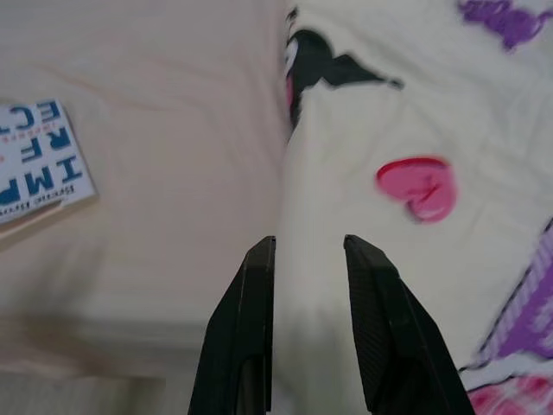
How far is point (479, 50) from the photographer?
0.41 m

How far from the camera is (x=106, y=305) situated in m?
0.37

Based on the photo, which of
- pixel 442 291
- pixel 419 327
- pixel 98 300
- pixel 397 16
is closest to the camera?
pixel 419 327

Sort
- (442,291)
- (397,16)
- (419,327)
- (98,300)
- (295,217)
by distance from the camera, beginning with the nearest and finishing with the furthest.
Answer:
(419,327) < (442,291) < (295,217) < (98,300) < (397,16)

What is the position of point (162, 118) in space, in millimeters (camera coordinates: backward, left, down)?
(-491, 158, -121)

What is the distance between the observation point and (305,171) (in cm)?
33.8

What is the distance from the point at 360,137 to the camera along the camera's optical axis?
35.5 cm

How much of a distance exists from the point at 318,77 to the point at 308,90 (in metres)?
0.03

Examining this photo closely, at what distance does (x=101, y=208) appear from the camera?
42.4 cm

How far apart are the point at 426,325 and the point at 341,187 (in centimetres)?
25.7

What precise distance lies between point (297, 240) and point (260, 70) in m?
0.31

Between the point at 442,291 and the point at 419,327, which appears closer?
the point at 419,327

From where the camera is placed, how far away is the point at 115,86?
53.6cm

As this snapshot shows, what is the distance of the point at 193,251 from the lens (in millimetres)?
384

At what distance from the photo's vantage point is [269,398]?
0.08 metres

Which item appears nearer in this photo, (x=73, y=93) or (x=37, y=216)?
(x=37, y=216)

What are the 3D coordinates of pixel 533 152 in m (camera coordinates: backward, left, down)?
(-0.337, -0.247, -0.050)

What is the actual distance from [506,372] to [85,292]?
0.39m

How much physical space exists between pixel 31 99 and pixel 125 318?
392 mm

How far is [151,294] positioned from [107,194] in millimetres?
146

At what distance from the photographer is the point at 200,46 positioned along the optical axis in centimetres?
56.2

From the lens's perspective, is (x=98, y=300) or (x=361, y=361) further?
(x=98, y=300)

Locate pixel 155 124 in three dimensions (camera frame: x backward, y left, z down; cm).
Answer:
(-48.6, 16.8, -11.1)
